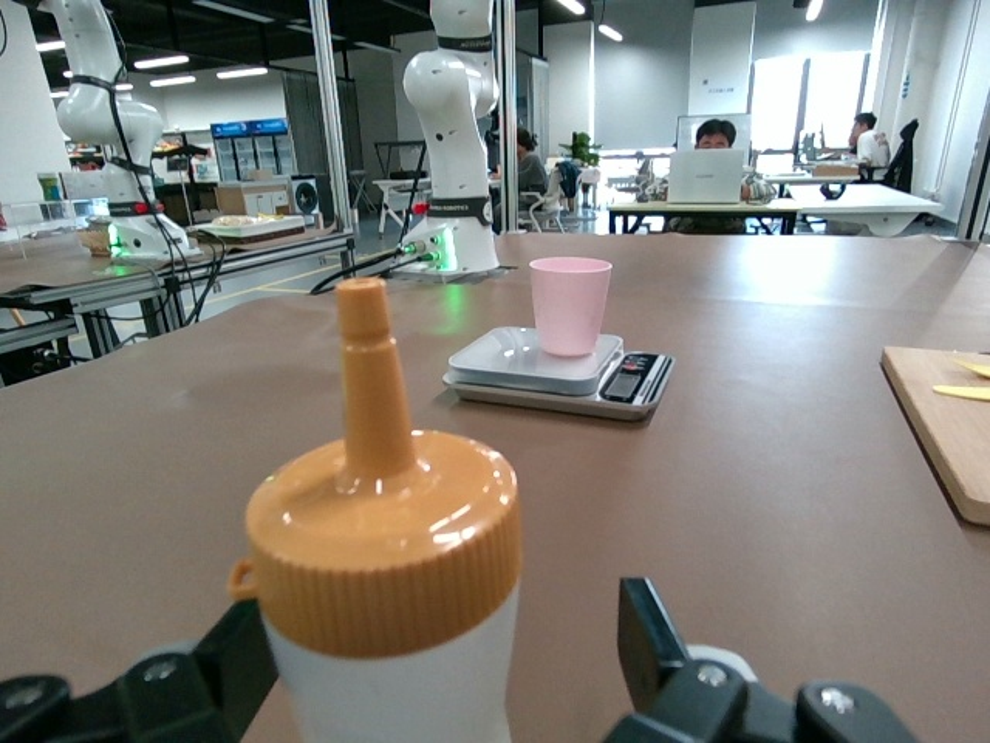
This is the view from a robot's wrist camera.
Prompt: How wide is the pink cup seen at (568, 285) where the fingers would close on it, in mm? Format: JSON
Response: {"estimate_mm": 64}

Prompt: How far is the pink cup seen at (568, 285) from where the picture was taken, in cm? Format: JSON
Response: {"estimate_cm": 53.2}

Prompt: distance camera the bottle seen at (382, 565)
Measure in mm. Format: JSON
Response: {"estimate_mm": 97}

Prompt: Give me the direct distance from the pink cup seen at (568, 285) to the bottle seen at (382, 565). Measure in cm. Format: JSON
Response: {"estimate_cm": 45.6}

